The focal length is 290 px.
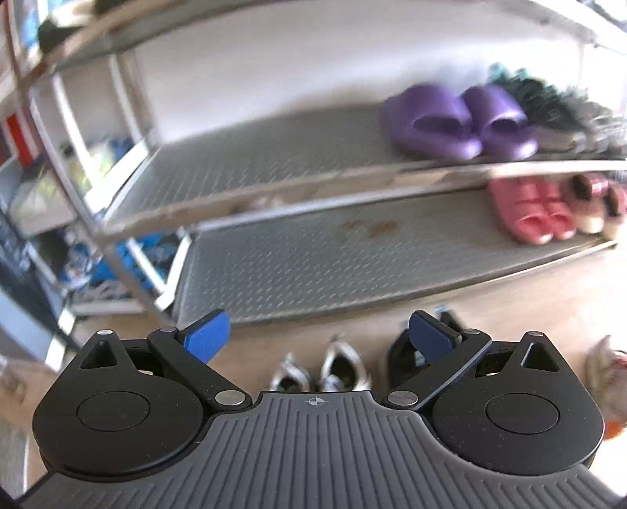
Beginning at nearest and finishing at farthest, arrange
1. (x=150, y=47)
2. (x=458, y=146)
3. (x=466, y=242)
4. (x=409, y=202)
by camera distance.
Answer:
(x=458, y=146)
(x=150, y=47)
(x=466, y=242)
(x=409, y=202)

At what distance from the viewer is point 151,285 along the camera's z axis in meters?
0.539

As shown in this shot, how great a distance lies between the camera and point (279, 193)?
0.321m

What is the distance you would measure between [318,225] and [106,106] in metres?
0.557

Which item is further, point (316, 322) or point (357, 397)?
point (316, 322)

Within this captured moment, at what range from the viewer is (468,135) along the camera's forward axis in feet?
1.056

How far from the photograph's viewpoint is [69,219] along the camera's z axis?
1.194 feet

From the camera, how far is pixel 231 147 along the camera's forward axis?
441mm

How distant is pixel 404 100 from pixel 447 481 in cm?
42.3

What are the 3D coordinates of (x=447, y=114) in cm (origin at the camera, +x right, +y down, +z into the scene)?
(16.2, -16.6, 31.5)

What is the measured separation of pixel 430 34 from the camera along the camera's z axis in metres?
0.440

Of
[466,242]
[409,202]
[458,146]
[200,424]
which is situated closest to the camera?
[200,424]

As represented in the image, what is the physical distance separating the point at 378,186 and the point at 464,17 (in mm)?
480

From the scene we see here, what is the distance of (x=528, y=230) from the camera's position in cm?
53.0

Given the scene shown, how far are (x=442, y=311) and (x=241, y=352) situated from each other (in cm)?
36.4

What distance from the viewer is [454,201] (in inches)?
26.57

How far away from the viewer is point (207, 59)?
0.439 meters

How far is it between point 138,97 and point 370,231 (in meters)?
0.576

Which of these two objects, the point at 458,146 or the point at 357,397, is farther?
the point at 458,146

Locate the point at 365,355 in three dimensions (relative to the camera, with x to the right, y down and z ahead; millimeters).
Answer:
(81, 189, 480)

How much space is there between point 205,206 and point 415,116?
28.1 centimetres

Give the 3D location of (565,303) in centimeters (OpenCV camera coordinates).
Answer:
(54.7, 12.4, 46.5)

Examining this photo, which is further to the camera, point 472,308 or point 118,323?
point 118,323
